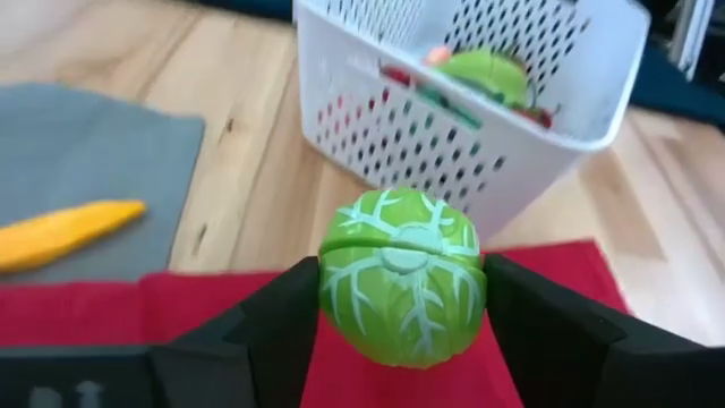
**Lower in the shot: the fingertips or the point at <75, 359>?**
The point at <75, 359> is lower in the shot.

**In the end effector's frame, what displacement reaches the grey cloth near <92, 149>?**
In the end effector's frame, the offset from the fingertips to the grey cloth near <92, 149> is 148 millimeters to the left, 21 millimeters up and 84 millimeters forward.

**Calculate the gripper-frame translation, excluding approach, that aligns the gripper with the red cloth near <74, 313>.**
Just 116 millimeters to the left and 26 millimeters down.

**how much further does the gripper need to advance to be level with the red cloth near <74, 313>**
The red cloth near <74, 313>: 14 millimeters.

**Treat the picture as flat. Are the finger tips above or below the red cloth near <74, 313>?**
In the picture, the finger tips are above the red cloth near <74, 313>.

